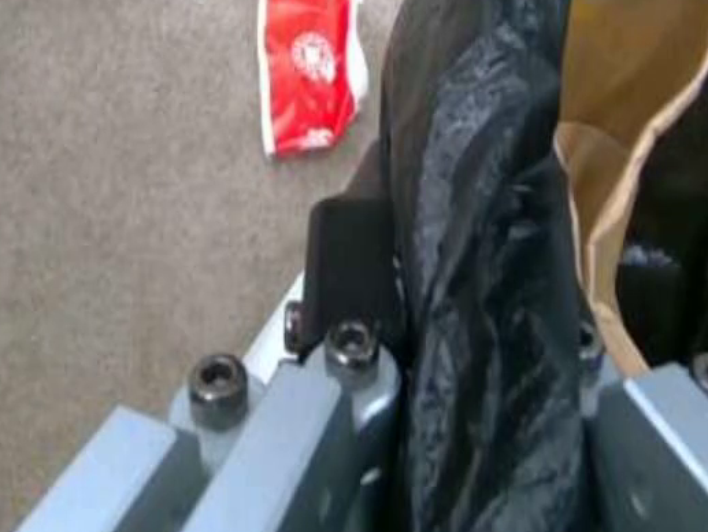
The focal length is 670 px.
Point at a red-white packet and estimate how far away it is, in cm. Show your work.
Location: (307, 61)
Edge pixels: (260, 62), (364, 57)
Size in the image = √((364 − 260)² + (62 − 57)²) = 104 px
Physical size ≈ 9.5 cm
Distance from the camera = focal length × physical size / size in the image = 670 × 9.5 / 104 = 61.2 cm
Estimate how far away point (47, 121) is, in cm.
51.2
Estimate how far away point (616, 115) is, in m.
0.184
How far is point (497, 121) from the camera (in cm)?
9.3
